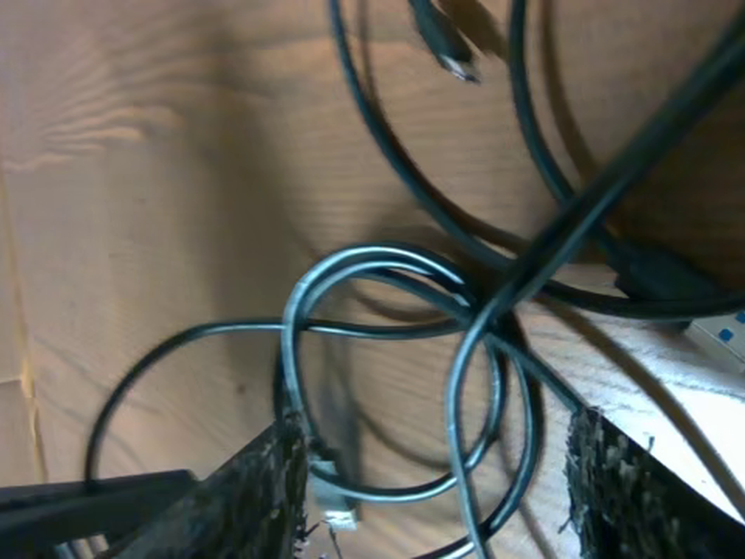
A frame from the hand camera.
### If I poke the white USB plug near (x=733, y=336) on its left side, will it slide toward the centre of the photo?
No

### Would nudging the white USB plug near (x=733, y=336) a little to the left in the camera's view make the gap between the white USB plug near (x=733, y=336) and the gripper smaller or larger?
Smaller

### With y growing downward, would a filter keeping objects whose y is smaller than the y of the white USB plug near (x=733, y=336) keep the black plug near (x=447, y=44)?
Yes

